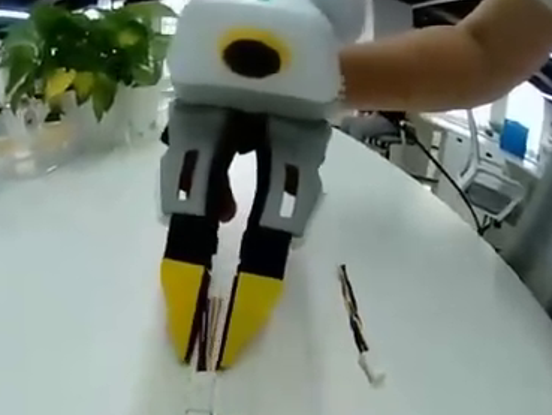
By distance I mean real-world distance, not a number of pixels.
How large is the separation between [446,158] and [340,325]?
314.5 cm

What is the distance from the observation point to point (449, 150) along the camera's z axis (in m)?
2.741

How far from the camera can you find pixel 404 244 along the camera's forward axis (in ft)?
0.929

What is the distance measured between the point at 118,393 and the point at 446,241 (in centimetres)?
32.6

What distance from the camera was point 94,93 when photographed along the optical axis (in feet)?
1.430

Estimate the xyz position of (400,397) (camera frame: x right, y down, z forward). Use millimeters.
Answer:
(69, 90, 132)

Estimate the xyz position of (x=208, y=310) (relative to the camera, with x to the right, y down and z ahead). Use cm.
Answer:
(-3.6, 5.6, 16.3)

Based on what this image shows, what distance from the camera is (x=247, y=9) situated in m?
0.104

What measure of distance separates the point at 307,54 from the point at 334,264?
0.161 meters

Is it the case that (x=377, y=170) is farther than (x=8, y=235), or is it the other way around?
(x=377, y=170)

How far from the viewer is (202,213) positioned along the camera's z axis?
0.145 meters

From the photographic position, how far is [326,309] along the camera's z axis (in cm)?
18.9

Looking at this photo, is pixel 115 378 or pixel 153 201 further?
pixel 153 201

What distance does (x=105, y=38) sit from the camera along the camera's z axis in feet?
1.433

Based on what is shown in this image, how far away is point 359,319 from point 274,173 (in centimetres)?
10.1

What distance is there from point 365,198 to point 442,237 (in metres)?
0.106

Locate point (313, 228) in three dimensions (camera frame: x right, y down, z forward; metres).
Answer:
(0.034, 0.018, 0.288)

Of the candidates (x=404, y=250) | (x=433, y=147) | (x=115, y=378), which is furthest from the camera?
(x=433, y=147)

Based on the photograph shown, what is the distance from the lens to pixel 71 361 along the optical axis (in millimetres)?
123

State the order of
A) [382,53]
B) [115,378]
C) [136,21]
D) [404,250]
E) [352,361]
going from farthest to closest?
[136,21] → [404,250] → [382,53] → [352,361] → [115,378]

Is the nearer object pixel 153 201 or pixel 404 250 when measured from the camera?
pixel 404 250

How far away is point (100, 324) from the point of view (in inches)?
5.95

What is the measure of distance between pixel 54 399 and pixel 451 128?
342.1 centimetres
